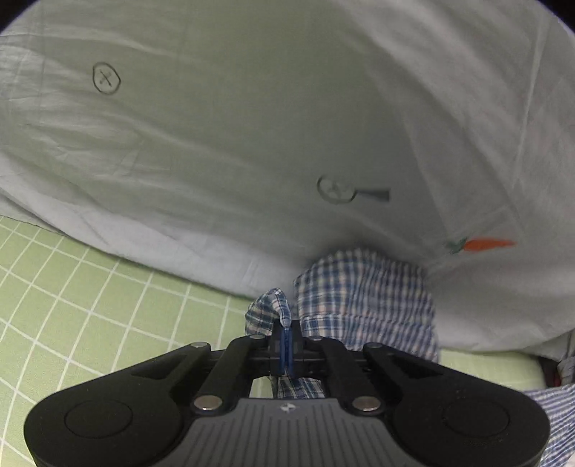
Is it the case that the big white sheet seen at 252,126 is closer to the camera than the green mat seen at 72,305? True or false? True
